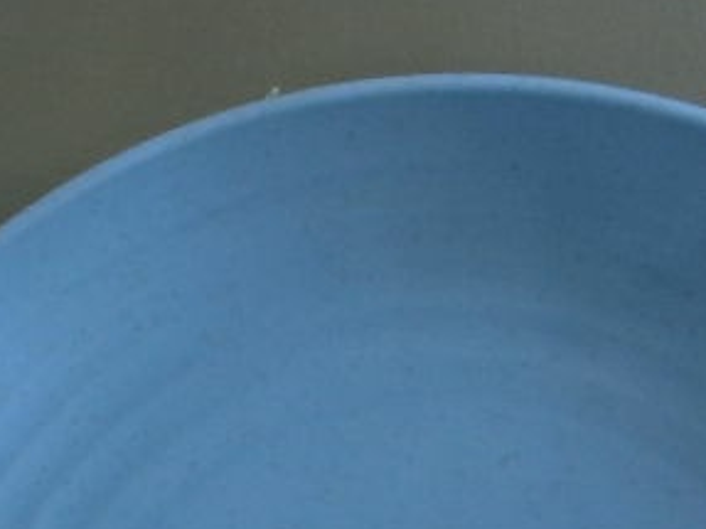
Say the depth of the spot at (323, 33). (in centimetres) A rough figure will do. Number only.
21

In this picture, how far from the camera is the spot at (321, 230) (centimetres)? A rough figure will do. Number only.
18

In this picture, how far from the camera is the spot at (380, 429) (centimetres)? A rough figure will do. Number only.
19

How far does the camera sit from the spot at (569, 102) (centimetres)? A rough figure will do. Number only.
17

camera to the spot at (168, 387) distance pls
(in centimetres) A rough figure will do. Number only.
19

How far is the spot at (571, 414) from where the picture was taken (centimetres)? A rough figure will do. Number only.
19

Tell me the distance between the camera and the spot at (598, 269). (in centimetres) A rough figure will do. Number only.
18

